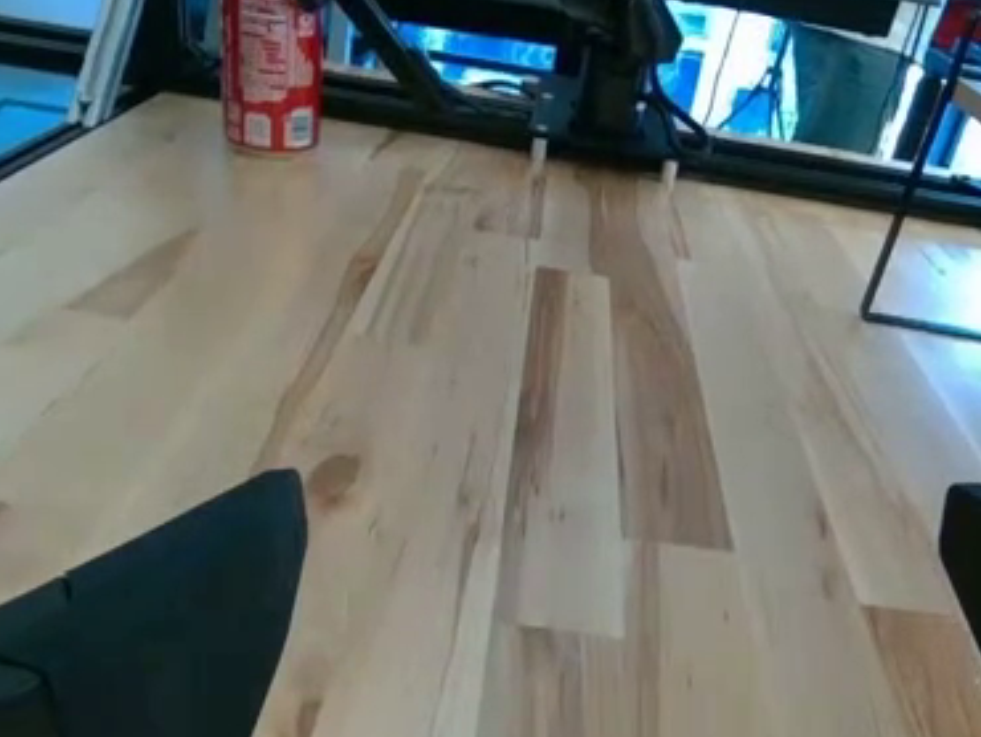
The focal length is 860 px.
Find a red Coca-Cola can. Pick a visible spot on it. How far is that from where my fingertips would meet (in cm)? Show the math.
Where the fingertips would meet: pixel (645, 512), depth: about 10.9 cm
Red Coca-Cola can: pixel (271, 33), depth: about 55.2 cm
Ahead = object depth - fingertip depth = 55.2 - 10.9 = 44.3 cm
Right of the fingertips: about -19.8 cm
Down from the fingertips: about -23.3 cm
Straight-line distance = sqrt(ahead^2 + right^2 + down^2) = sqrt(44.3^2 + (-19.8)^2 + (-23.3)^2) = 53.8 cm
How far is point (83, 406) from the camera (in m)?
0.336
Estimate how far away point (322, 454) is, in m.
0.337
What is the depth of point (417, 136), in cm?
70.2
